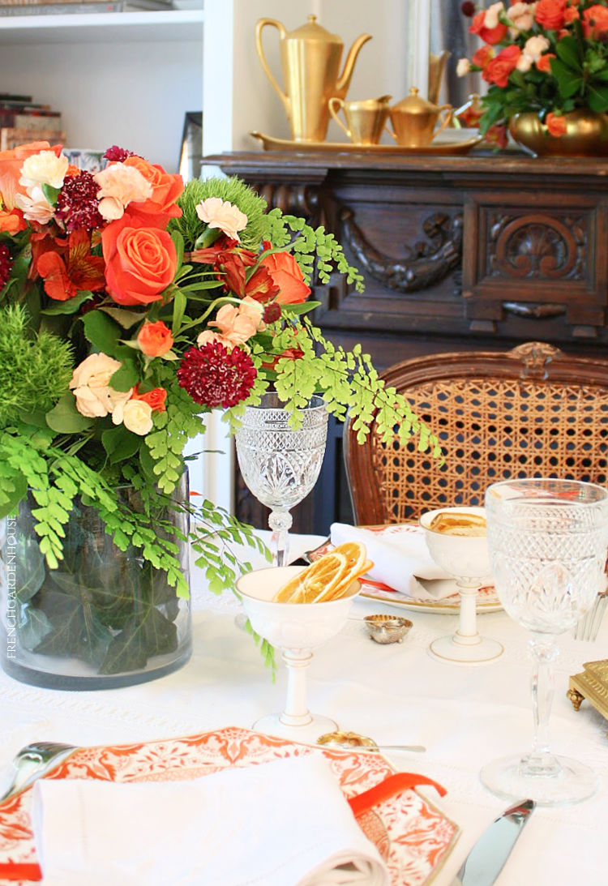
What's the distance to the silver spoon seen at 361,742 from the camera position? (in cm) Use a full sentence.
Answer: From where the picture was taken, the silver spoon seen at 361,742 is about 136.2 centimeters away.
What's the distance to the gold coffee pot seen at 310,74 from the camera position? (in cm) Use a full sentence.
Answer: From where the picture was taken, the gold coffee pot seen at 310,74 is about 295.9 centimeters away.
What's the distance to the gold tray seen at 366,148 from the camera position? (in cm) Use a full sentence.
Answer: From where the picture was taken, the gold tray seen at 366,148 is about 295.5 centimeters away.
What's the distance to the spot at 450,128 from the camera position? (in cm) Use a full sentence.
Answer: From where the picture was taken, the spot at 450,128 is about 319.1 centimeters away.
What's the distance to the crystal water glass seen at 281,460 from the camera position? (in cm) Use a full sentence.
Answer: From where the picture was taken, the crystal water glass seen at 281,460 is about 156.5 centimeters away.
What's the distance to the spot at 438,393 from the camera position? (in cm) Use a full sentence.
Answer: From where the picture was taken, the spot at 438,393 is about 223.8 centimeters away.
